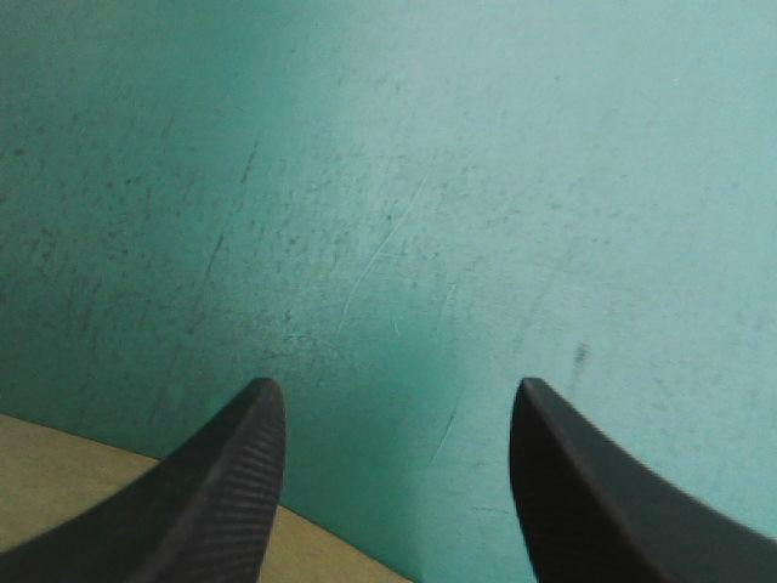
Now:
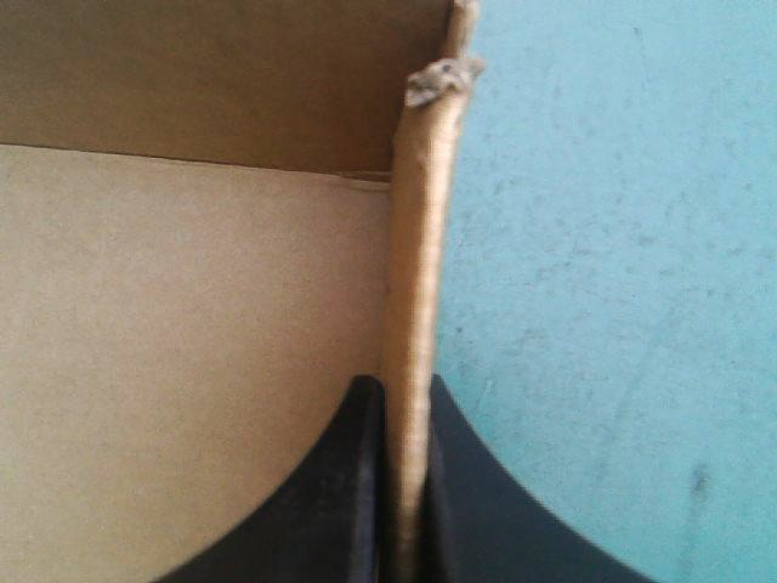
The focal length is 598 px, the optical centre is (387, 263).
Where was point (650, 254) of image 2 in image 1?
[537, 234]
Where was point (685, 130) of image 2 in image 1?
[559, 165]
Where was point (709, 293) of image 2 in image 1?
[570, 258]
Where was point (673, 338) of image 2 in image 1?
[548, 282]
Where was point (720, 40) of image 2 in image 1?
[582, 115]
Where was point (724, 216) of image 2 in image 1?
[581, 215]
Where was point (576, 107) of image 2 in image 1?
[497, 151]
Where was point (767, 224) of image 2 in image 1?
[607, 220]
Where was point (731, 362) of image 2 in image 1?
[582, 298]
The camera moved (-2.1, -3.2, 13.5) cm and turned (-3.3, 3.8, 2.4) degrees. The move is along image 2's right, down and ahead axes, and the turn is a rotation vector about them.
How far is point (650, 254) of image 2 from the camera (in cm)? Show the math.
In image 1: (537, 234)
Lens distortion: small
Corrected for the turn = (537, 234) rotated by (3.3, -3.8, -2.4) degrees = (494, 195)
Shift in x = 494 - 650 = -156 px
Pixels from centre = 494 - 387 = 107 px
Depth = (focal length · move right - pixels from centre · move ahead) / shift = (598 · (-2.1) - 107 · 13.5) / (-156) = (-1255.8 - 1444.5) / (-156) = -2700.3 / (-156) = 17.3 cm
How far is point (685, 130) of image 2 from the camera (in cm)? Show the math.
In image 1: (559, 165)
Lens distortion: small
Corrected for the turn = (559, 165) rotated by (3.3, -3.8, -2.4) degrees = (514, 125)
Shift in x = 514 - 685 = -171 px
Pixels from centre = 514 - 387 = 127 px
Depth = (focal length · move right - pixels from centre · move ahead) / shift = (598 · (-2.1) - 127 · 13.5) / (-171) = (-1255.8 - 1714.5) / (-171) = -2970.3 / (-171) = 17.4 cm
